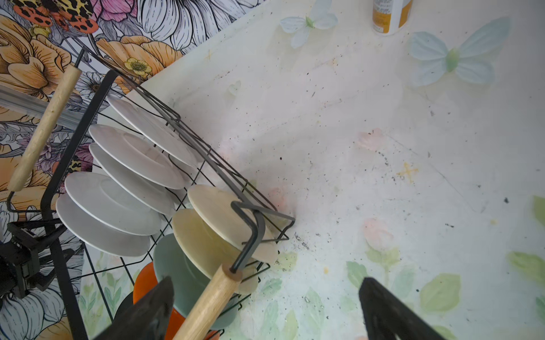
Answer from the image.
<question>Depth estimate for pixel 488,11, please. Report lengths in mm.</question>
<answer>That's 252 mm.</answer>
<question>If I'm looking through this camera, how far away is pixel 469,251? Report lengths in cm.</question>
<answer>Close to 22.2 cm.</answer>
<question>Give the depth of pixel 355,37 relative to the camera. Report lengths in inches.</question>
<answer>The camera is 12.7 in from pixel 355,37.</answer>
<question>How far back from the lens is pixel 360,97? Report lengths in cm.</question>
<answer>Its depth is about 30.3 cm.</answer>
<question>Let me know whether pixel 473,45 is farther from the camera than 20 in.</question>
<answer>No</answer>
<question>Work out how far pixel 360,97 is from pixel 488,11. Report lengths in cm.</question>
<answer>It comes to 17.2 cm.</answer>
